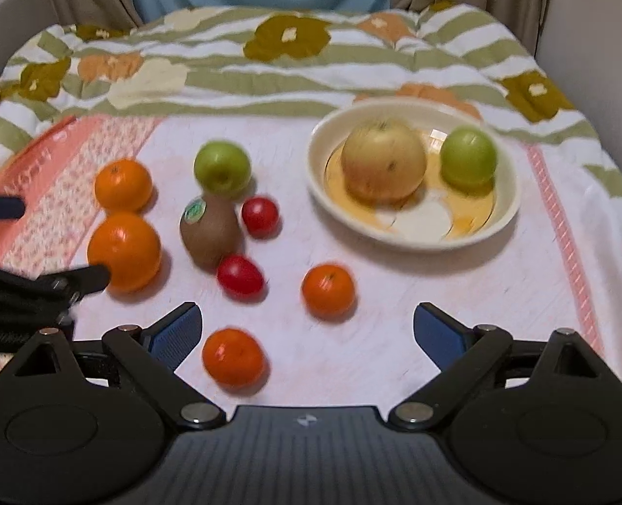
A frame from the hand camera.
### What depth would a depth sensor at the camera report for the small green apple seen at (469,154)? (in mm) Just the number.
285

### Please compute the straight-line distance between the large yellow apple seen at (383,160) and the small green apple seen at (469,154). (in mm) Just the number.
83

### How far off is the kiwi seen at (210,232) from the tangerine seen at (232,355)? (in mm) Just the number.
96

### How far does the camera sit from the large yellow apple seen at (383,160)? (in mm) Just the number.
271

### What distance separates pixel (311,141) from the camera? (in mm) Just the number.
323

